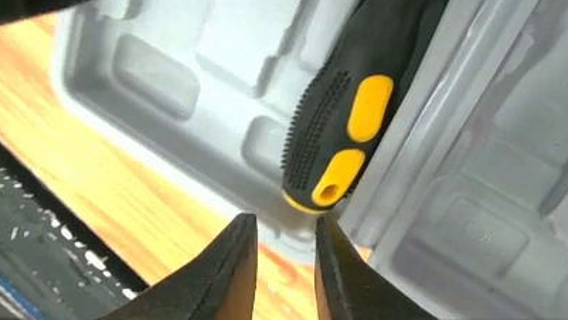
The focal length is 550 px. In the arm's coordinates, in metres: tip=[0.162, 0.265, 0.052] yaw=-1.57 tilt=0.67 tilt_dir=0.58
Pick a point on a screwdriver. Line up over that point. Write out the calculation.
Screwdriver: pixel (349, 104)
Where the gripper would land: (306, 210)
Error right in the picture ≈ 0.012 m
Error up in the picture ≈ 0.033 m
Picture right, in the arm's axes = (cos(yaw), sin(yaw)) = (cos(-1.57), sin(-1.57)) = (0.001, -1.000)
Picture up, in the arm's axes = (-sin(yaw), cos(yaw)) = (1.000, 0.001)
Move = error right * picture right + error up * picture up = 0.012 * (0.001, -1.000) + 0.033 * (1.000, 0.001) = (0.033, -0.012) m
New position = tip + move = (0.162, 0.265) + (0.033, -0.012) = (0.195, 0.253) m
Distance to move = sqrt(0.033^2 + (-0.012)^2) = 0.035 m
Already lined up (within 0.02 m)? 0.035 >= 0.02, so no
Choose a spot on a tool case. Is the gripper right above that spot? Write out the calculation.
Tool case: pixel (565, 169)
Where the gripper would land: (306, 210)
Error right in the picture ≈ 0.067 m
Error up in the picture ≈ 0.016 m
Picture right, in the arm's axes = (cos(yaw), sin(yaw)) = (cos(-1.57), sin(-1.57)) = (0.001, -1.000)
Picture up, in the arm's axes = (-sin(yaw), cos(yaw)) = (1.000, 0.001)
Move = error right * picture right + error up * picture up = 0.067 * (0.001, -1.000) + 0.016 * (1.000, 0.001) = (0.016, -0.067) m
New position = tip + move = (0.162, 0.265) + (0.016, -0.067) = (0.178, 0.198) m
Distance to move = sqrt(0.016^2 + (-0.067)^2) = 0.069 m
Lined up (within 0.02 m)? 0.069 >= 0.02, so no
